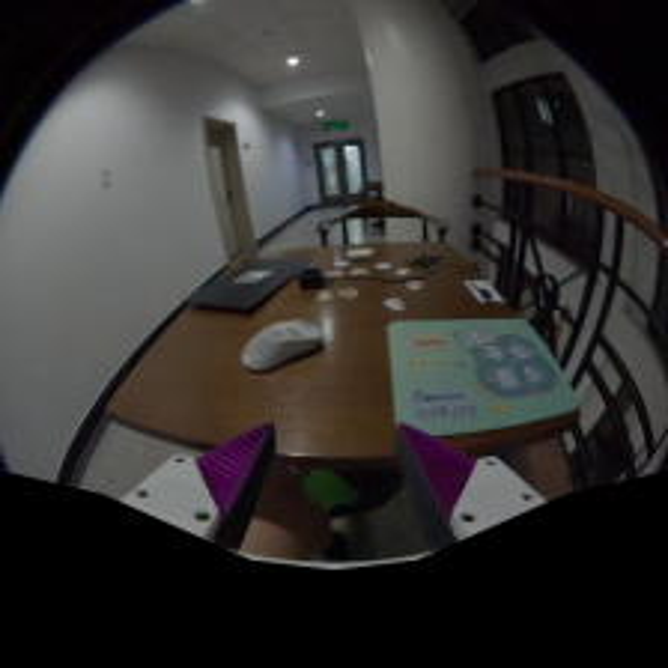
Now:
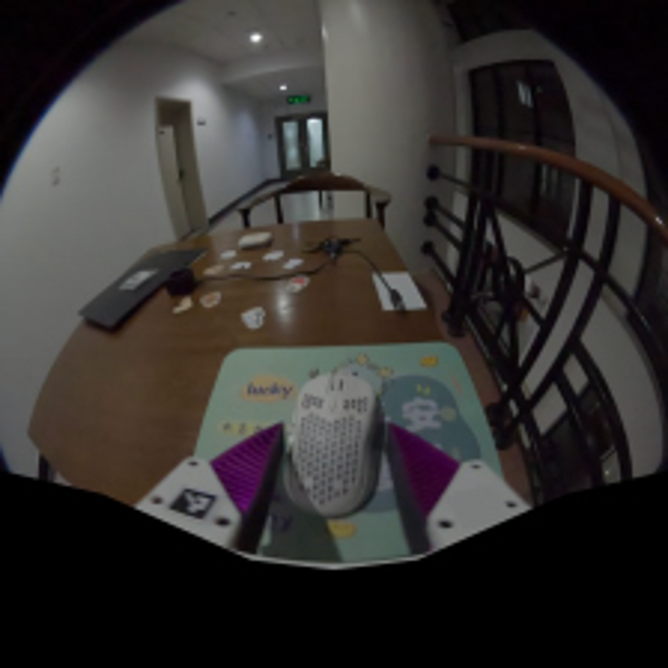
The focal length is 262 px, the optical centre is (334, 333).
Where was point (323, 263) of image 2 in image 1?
[426, 272]
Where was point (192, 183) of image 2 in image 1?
[240, 205]
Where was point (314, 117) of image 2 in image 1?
[350, 144]
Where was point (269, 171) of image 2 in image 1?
[310, 197]
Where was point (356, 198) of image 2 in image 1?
[413, 224]
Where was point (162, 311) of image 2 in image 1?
[297, 300]
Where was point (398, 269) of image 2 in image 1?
[478, 278]
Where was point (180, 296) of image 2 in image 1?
[314, 290]
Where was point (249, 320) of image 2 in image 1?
[391, 305]
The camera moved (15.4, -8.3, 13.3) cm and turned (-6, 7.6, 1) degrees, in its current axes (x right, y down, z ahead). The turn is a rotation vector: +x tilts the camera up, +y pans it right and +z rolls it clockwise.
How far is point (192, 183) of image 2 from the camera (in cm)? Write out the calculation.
In image 1: (240, 205)
Lens distortion: too large to triangulate
Estimated depth ≈ 283.5 cm
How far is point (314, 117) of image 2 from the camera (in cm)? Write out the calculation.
In image 1: (350, 144)
Lens distortion: too large to triangulate
Estimated depth ≈ 484.8 cm
